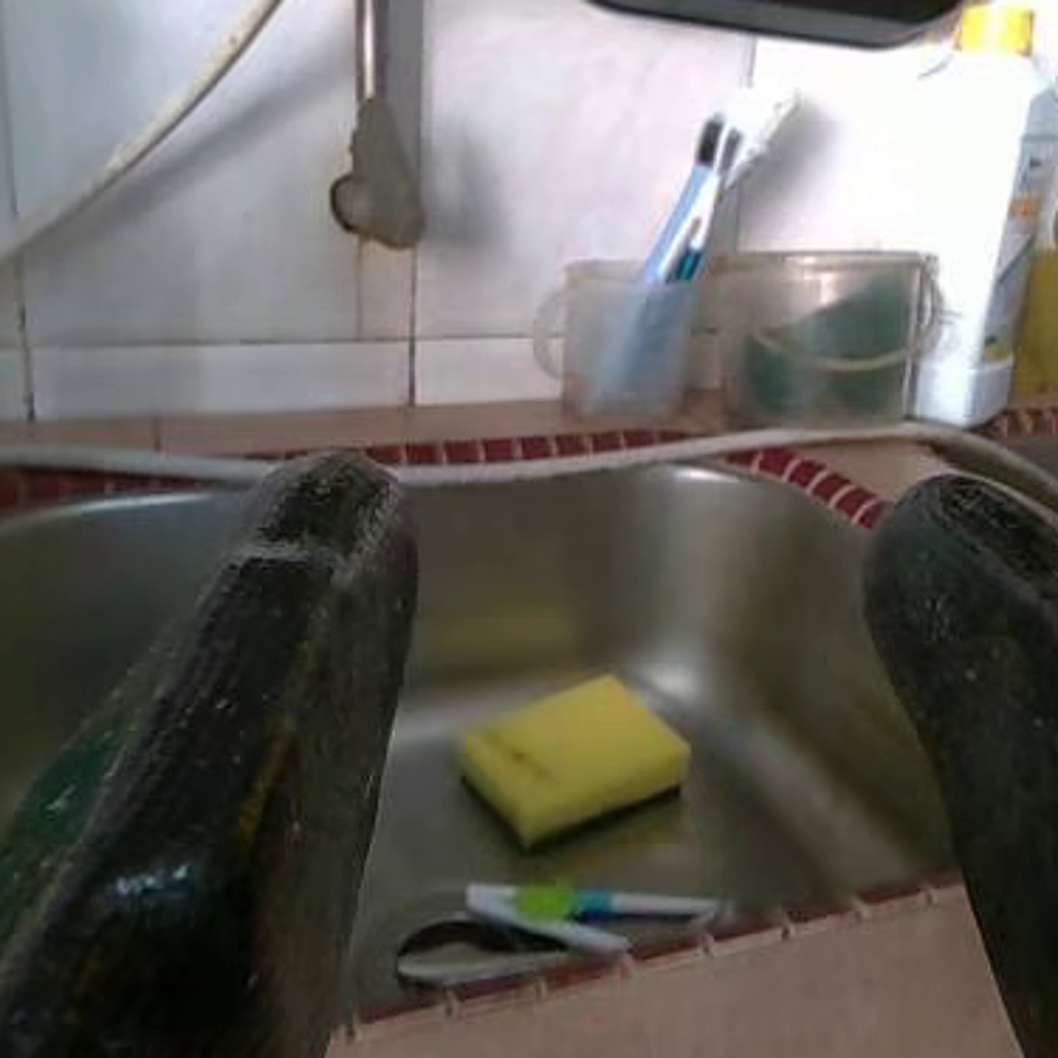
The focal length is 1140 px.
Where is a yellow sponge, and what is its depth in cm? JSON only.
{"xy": [576, 754], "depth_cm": 53.7}
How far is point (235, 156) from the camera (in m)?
0.54
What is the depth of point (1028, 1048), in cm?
7.8
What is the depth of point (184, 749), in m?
0.06
